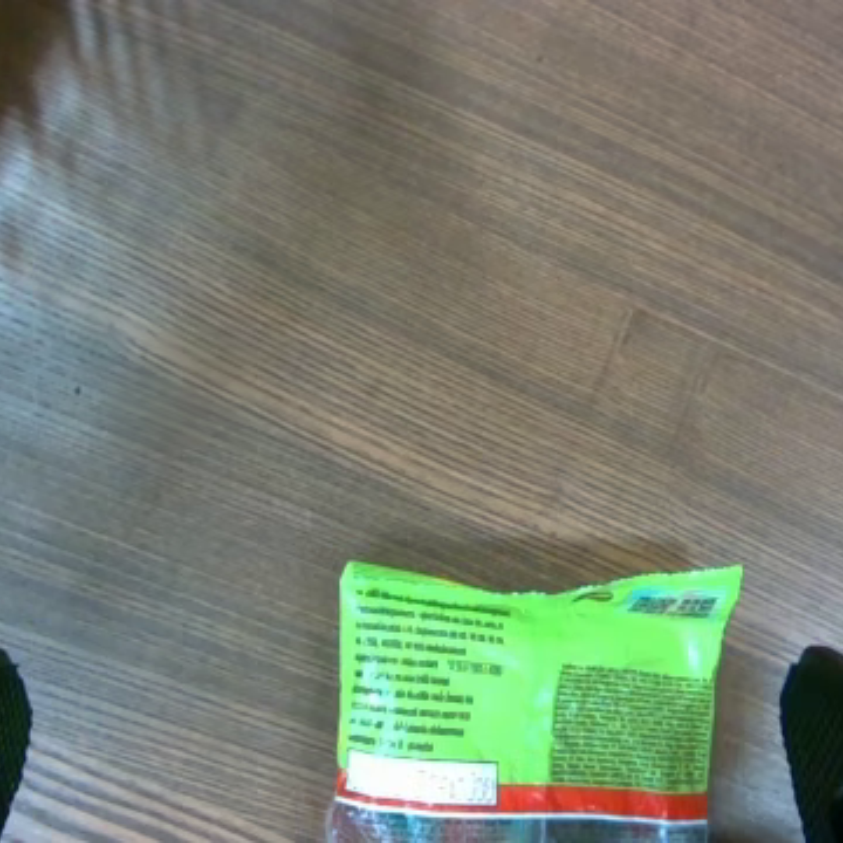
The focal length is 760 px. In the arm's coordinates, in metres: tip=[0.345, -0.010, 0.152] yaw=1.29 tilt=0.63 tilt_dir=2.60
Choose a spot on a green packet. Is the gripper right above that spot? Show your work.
Green packet: pixel (530, 698)
Where the gripper would land: (319, 594)
Offset right in the picture ≈ 0.065 m
Offset up in the picture ≈ -0.031 m
Picture right, in the arm's axes = (cos(yaw), sin(yaw)) = (cos(1.29), sin(1.29)) = (0.277, 0.961)
Picture up, in the arm's axes = (-sin(yaw), cos(yaw)) = (-0.961, 0.277)
Move = offset right × picture right + offset up × picture up = 0.065 × (0.277, 0.961) + (-0.031) × (-0.961, 0.277) = (0.048, 0.054) m
Goal = tip + move = (0.345, -0.010) + (0.048, 0.054) = (0.393, 0.044) m
Length of the move = √(0.048² + 0.054²) = 0.072 m
Lined up (within 0.02 m)? 0.072 ≥ 0.02, so no
